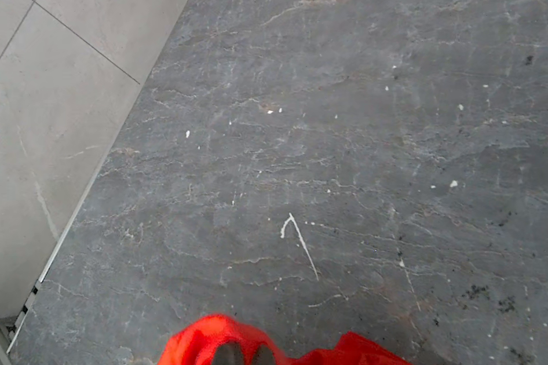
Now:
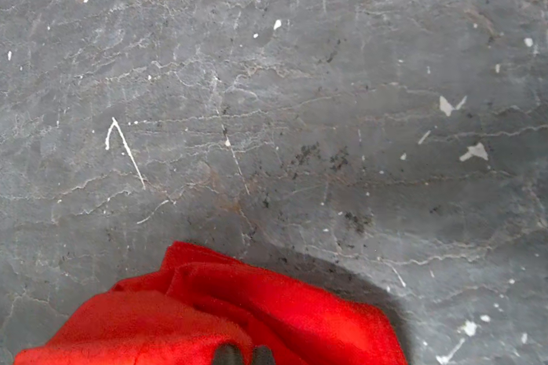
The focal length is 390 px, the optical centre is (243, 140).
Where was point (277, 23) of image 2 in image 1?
[454, 183]
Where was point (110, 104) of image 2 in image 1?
[287, 202]
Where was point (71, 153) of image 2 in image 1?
[245, 231]
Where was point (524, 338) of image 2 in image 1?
out of view
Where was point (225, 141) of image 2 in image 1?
[400, 262]
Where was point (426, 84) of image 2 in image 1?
out of view
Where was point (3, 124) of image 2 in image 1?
[176, 188]
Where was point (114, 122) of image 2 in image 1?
[291, 217]
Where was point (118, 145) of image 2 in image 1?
[293, 237]
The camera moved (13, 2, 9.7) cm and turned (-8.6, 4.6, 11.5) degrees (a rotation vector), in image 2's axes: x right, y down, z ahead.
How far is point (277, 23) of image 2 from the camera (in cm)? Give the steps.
In image 1: (454, 183)
Lens distortion: small, but non-square pixels can throw off triangulation
Estimated depth ≈ 25.1 cm
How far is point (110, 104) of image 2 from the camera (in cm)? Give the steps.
In image 1: (287, 202)
Lens distortion: small
Corrected for the turn = (287, 202) rotated by (8.6, -4.6, -11.5) degrees = (261, 136)
Shift in x = 261 − 110 = 151 px
Pixels from centre = 261 − 243 = 18 px
Depth = (focal length × move right − pixels from centre × move ahead) / shift = (390 × 13 − 18 × 9.7) / 151 = (5070 − 174.6) / 151 = 4895.4 / 151 = 32.4 cm
